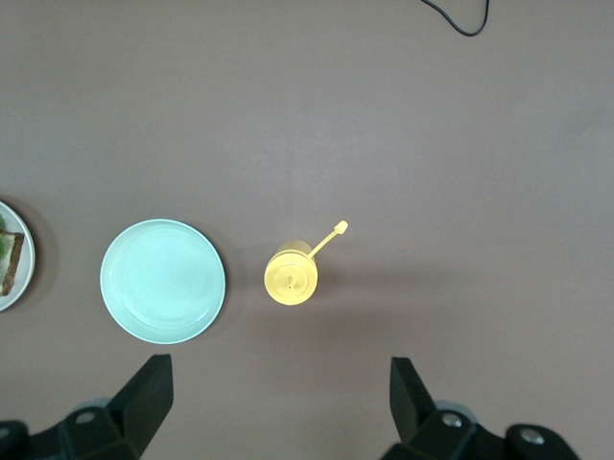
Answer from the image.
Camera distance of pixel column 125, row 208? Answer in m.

It's roughly 0.596 metres from the lens.

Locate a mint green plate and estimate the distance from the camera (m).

column 164, row 281, 0.596 metres

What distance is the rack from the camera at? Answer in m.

No rack in view, so I can't say.

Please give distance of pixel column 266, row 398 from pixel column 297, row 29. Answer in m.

The distance is about 0.593 metres.

